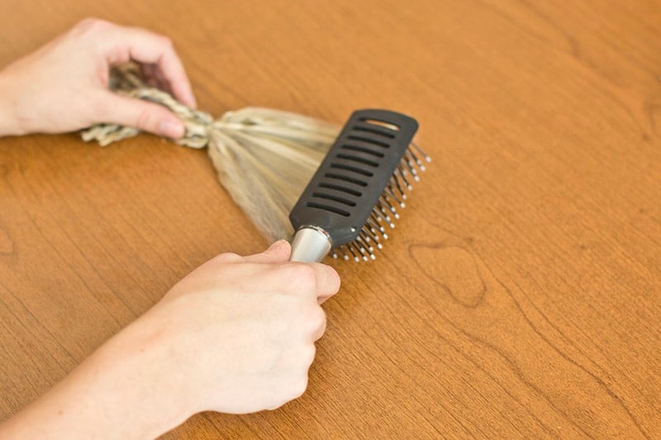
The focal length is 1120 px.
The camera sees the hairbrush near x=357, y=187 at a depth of 26.2 inches.
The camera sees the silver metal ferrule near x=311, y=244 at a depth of 25.3 inches.
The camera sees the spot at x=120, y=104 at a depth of 28.4 inches.
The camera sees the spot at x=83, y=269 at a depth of 26.2 inches.
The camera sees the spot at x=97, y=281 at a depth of 25.9 inches.
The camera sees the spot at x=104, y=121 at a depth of 28.8 inches.
